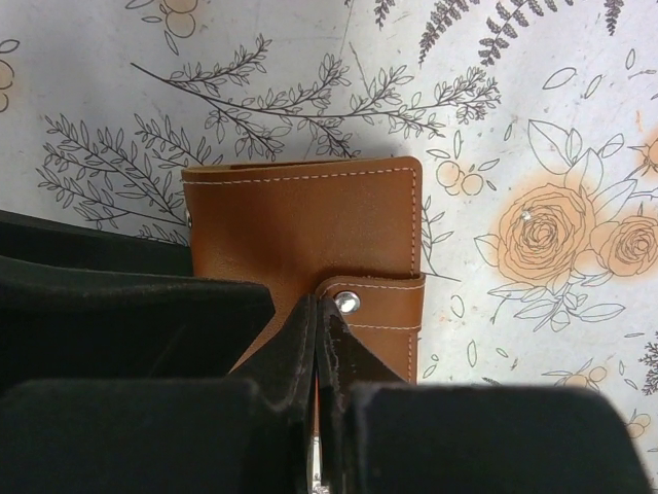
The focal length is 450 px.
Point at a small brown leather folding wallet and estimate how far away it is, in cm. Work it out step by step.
Pixel: (304, 226)
Opposite edges: (195, 275), (418, 269)
Size in the image = √((418 - 195)² + (275 - 269)²) = 223 px
Real size ≈ 7.4 cm
Distance = focal length × real size / size in the image = 450 × 7.4 / 223 = 14.9 cm
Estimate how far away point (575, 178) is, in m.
0.167
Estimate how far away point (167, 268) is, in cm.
14.9
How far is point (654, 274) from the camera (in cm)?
18.6
